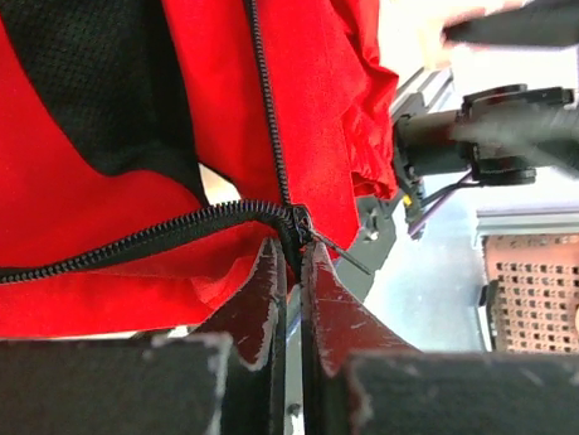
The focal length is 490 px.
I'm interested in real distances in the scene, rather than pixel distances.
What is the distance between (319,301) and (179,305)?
0.408ft

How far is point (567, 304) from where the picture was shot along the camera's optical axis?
2.563ft

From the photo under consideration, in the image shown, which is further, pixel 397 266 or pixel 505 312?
pixel 505 312

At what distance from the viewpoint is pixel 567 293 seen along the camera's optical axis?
0.778 meters

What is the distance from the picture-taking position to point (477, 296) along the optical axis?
0.780 m

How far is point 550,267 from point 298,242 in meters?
0.770

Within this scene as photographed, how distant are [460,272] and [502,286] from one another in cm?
18.7

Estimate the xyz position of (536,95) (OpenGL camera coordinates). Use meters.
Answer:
(0.210, 0.103, -0.406)

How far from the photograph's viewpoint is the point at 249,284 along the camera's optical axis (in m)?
0.109

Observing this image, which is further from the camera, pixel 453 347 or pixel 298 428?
pixel 453 347

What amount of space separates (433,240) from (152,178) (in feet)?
1.480

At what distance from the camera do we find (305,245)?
0.459 ft

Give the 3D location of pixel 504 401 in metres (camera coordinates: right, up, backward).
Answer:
(0.014, -0.012, -0.032)

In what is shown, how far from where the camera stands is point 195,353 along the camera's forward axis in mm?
35

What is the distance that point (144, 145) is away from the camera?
0.666 ft

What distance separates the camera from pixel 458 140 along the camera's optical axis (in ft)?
1.479

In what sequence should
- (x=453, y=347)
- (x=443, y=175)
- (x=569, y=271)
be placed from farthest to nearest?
(x=569, y=271) > (x=453, y=347) > (x=443, y=175)

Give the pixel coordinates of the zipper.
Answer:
(258,51)
